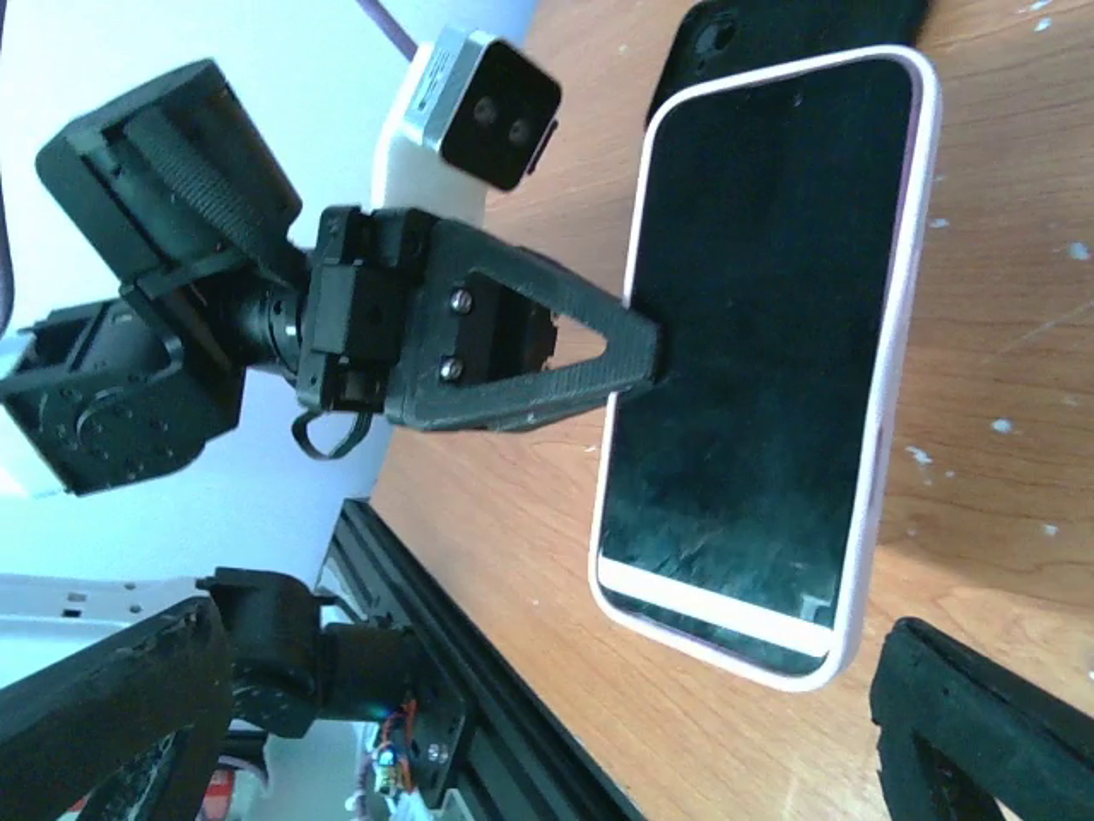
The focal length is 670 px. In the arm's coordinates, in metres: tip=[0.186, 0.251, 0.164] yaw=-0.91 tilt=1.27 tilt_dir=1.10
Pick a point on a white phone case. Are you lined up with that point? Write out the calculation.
White phone case: at (643, 585)
Going straight down, the gripper lands at: (1056, 718)
Offset right in the image: about -0.054 m
Offset up in the image: about 0.033 m
Image right, in the arm's axes = (cos(yaw), sin(yaw)) = (cos(-0.91), sin(-0.91)) = (0.614, -0.790)
Image up, in the arm's axes = (-sin(yaw), cos(yaw)) = (0.790, 0.614)
Move = offset right * image right + offset up * image up = -0.054 * (0.614, -0.790) + 0.033 * (0.790, 0.614) = (-0.007, 0.063) m
New position = tip + move = (0.186, 0.251) + (-0.007, 0.063) = (0.179, 0.314) m
Length of the move = sqrt((-0.007)^2 + 0.063^2) = 0.063 m
Lined up (within 0.02 m)? 0.063 >= 0.02, so no
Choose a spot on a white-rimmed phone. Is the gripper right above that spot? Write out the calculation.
White-rimmed phone: at (773, 260)
Going straight down, the gripper lands at: (1056, 718)
Offset right in the image: about 0.014 m (measured in the arm's xy plane; from this camera angle, the point appears left of the landing spot)
Offset up in the image: about 0.094 m
Image right, in the arm's axes = (cos(yaw), sin(yaw)) = (cos(-0.91), sin(-0.91)) = (0.614, -0.790)
Image up, in the arm's axes = (-sin(yaw), cos(yaw)) = (0.790, 0.614)
Move = offset right * image right + offset up * image up = 0.014 * (0.614, -0.790) + 0.094 * (0.790, 0.614) = (0.083, 0.047) m
New position = tip + move = (0.186, 0.251) + (0.083, 0.047) = (0.269, 0.298) m
Length of the move = sqrt(0.083^2 + 0.047^2) = 0.095 m
Lined up (within 0.02 m)? 0.095 >= 0.02, so no
